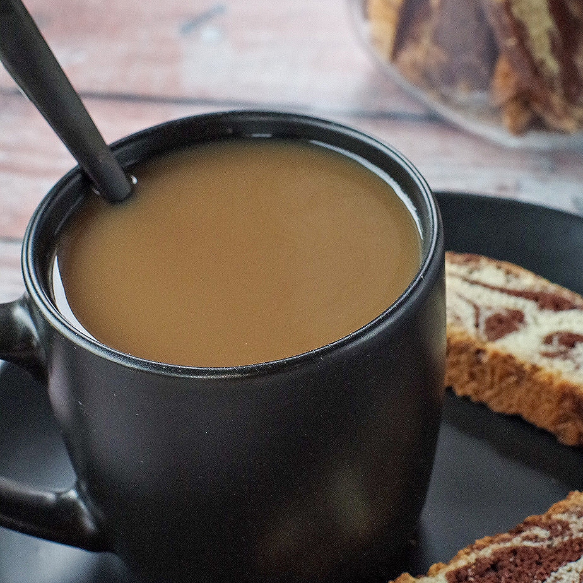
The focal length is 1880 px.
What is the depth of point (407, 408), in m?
0.390
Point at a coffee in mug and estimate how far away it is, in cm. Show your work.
Position in the image: (237, 253)
Opposite edges: (53, 281), (418, 226)
Size in the image = sqrt((418 - 53)^2 + (281 - 226)^2) = 369 px
Actual size: about 7.9 cm
Distance = focal length * actual size / size in the image = 1880 * 7.9 / 369 = 40.2 cm
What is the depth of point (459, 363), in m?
0.462
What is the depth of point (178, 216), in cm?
41.0
